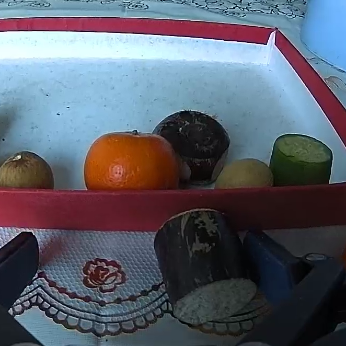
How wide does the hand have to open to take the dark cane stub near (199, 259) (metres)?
Around 0.030 metres, I'd say.
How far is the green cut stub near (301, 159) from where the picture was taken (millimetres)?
The depth is 179 millimetres.
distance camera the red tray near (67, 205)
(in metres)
It's 0.156 metres away.
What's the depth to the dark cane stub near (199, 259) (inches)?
The depth is 5.2 inches.
